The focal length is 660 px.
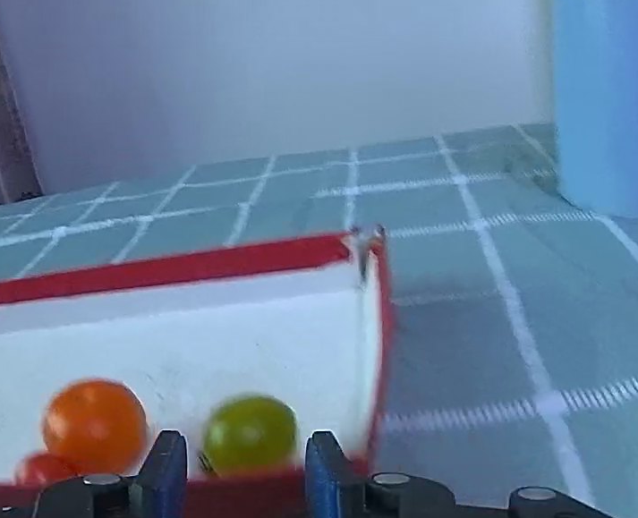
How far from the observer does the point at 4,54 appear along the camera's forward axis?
136.2 cm

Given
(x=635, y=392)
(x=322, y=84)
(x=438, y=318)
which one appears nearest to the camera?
(x=635, y=392)

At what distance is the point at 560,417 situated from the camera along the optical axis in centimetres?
25.0

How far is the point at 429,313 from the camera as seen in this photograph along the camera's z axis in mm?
347

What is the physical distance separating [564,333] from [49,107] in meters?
1.344

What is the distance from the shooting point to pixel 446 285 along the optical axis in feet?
1.226

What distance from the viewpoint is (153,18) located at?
122.2 cm

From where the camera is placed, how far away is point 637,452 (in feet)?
0.723

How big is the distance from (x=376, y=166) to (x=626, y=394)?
40.4 cm

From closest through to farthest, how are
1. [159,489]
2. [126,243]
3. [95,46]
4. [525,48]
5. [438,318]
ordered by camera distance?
1. [159,489]
2. [438,318]
3. [126,243]
4. [525,48]
5. [95,46]

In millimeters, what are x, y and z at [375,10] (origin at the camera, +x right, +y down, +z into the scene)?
(102, -423, 1088)

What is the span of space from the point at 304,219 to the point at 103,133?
38.90 inches

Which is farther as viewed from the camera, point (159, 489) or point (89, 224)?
point (89, 224)

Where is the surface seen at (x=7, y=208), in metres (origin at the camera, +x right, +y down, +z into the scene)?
(-0.377, -0.064, 0.754)

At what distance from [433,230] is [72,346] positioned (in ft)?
0.809

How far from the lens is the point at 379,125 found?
1.170 m

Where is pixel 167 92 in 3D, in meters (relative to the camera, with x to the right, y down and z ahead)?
(-0.293, -0.331, 1.275)

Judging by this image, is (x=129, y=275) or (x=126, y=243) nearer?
(x=129, y=275)

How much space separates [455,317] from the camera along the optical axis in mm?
340

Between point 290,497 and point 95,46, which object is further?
point 95,46

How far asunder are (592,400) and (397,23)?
94.6 centimetres

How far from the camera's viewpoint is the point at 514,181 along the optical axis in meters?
0.531

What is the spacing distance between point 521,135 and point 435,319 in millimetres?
385
